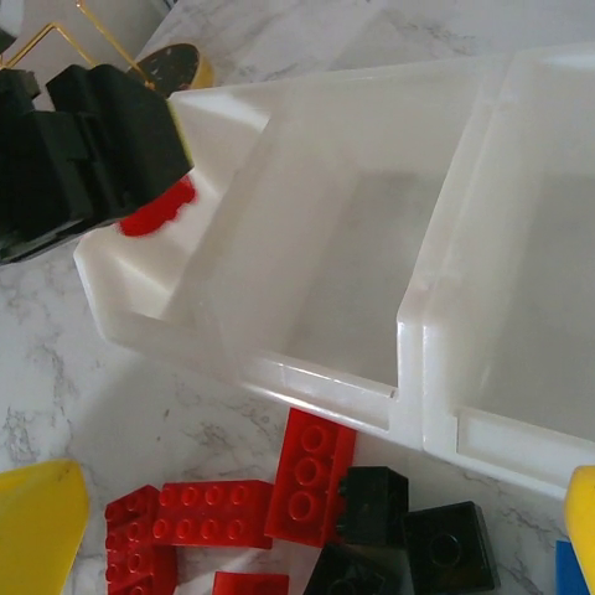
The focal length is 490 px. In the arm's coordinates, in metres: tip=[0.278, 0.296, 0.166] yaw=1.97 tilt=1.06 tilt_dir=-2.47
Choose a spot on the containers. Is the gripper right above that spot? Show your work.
Containers: at (423, 361)
Spot straight below the gripper: (470, 553)
Gap right in the picture ≈ 0.001 m
Gap up in the picture ≈ 0.064 m
Picture right, in the arm's axes = (cos(yaw), sin(yaw)) = (cos(1.97), sin(1.97)) = (-0.389, 0.921)
Picture up, in the arm's axes = (-sin(yaw), cos(yaw)) = (-0.921, -0.389)
Move = gap right × picture right + gap up × picture up = 0.001 × (-0.389, 0.921) + 0.064 × (-0.921, -0.389) = (-0.059, -0.024) m
Target = tip + move = (0.278, 0.296) + (-0.059, -0.024) = (0.219, 0.272) m
Length of the move = √((-0.059)² + (-0.024)²) = 0.064 m
Lined up (within 0.02 m)? 0.064 ≥ 0.02, so no
